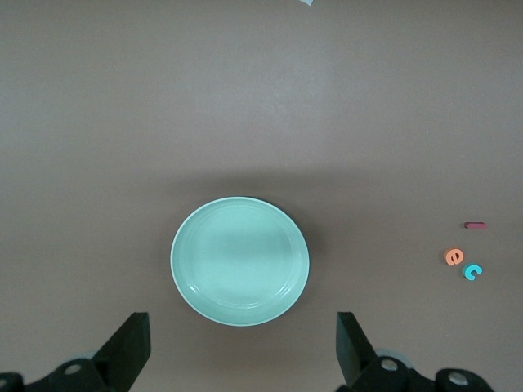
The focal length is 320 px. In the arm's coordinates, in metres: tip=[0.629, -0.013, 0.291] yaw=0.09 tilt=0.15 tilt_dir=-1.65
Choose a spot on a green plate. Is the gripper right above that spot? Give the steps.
Green plate: at (240, 255)
Spot straight below the gripper: (261, 194)
Gap right in the picture ≈ -0.033 m
Gap up in the picture ≈ -0.089 m
Picture right, in the arm's axes = (cos(yaw), sin(yaw)) = (cos(0.09), sin(0.09)) = (0.996, 0.090)
Picture up, in the arm's axes = (-sin(yaw), cos(yaw)) = (-0.090, 0.996)
Move = gap right * picture right + gap up * picture up = -0.033 * (0.996, 0.090) + (-0.089) * (-0.090, 0.996) = (-0.025, -0.092) m
Target = tip + move = (0.629, -0.013) + (-0.025, -0.092) = (0.604, -0.105) m
Length of the move = sqrt((-0.025)^2 + (-0.092)^2) = 0.095 m
Lined up (within 0.02 m)? 0.095 >= 0.02, so no
